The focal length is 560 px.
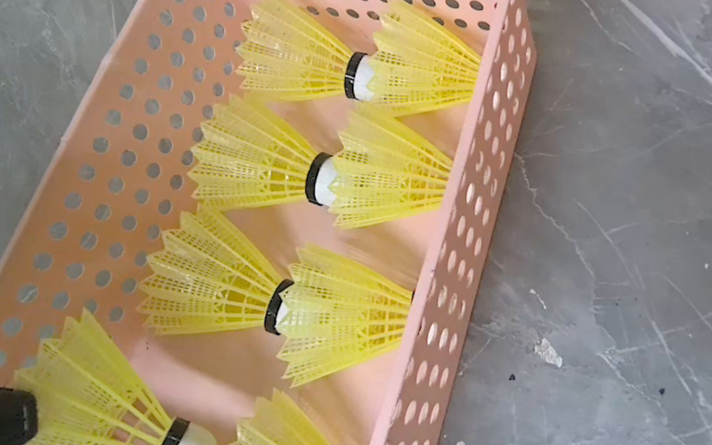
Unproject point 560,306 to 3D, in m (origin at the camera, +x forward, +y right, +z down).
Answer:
(0.266, 0.103, 0.040)

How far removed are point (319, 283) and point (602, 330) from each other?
0.139 m

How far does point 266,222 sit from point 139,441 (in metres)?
0.133

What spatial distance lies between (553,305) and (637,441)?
0.226 ft

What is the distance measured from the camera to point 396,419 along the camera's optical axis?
213 millimetres

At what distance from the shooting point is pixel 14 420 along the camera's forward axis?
220 millimetres

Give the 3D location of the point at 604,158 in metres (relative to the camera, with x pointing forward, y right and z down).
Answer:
(0.277, 0.133, -0.031)

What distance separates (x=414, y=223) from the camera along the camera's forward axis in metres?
0.317

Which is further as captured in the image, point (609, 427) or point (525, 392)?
point (525, 392)

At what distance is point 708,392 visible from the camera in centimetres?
22.3

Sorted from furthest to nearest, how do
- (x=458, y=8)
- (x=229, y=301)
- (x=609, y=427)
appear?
(x=229, y=301) > (x=458, y=8) > (x=609, y=427)

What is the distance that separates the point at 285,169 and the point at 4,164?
26.5 cm

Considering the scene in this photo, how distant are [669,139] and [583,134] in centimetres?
4.6

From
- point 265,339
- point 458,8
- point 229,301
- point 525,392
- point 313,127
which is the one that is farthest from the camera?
point 313,127

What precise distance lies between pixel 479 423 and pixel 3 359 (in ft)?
0.745

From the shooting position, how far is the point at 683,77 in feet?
0.884

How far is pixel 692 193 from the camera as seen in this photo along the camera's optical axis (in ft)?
0.822

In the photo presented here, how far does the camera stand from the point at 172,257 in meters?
0.320

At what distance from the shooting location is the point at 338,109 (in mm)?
365

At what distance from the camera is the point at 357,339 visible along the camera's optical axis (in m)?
0.278

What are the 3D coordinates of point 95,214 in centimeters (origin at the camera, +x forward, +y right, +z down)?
(34.6, -13.0, -0.5)

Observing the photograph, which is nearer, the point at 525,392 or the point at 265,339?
the point at 525,392
